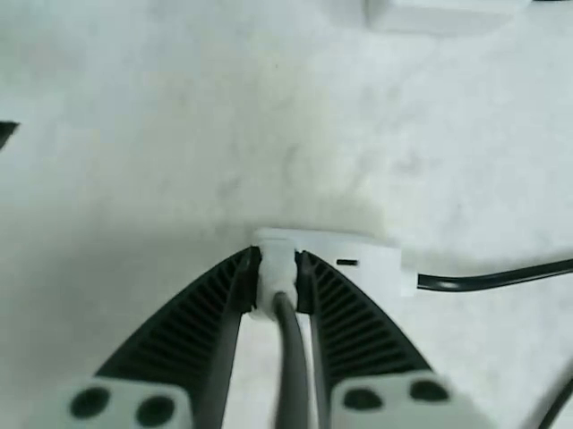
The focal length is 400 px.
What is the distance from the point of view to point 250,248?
139mm

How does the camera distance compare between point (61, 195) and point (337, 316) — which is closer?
point (337, 316)

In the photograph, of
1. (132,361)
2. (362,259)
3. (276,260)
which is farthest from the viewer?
(362,259)

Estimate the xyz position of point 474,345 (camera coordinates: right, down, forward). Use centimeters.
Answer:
(8.1, 5.9, 18.2)

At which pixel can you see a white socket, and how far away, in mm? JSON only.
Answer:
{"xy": [363, 261], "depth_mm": 164}

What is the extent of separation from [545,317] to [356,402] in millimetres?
150

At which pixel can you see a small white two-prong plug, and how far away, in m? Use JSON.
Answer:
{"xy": [273, 281], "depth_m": 0.132}

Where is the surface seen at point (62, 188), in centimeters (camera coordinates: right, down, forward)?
(-8.9, -1.0, 15.5)

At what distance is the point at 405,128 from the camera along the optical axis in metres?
0.17

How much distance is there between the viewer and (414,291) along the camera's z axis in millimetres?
168

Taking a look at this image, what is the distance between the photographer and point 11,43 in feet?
0.49

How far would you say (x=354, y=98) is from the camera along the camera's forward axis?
168mm

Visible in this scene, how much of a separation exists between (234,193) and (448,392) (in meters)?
0.11

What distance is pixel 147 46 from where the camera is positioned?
15.4 centimetres

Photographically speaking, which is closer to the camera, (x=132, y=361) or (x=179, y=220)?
(x=132, y=361)

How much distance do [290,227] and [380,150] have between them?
50mm

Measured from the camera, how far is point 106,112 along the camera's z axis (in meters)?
0.15

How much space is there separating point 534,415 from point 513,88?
0.15 m

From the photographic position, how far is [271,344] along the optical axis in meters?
0.17
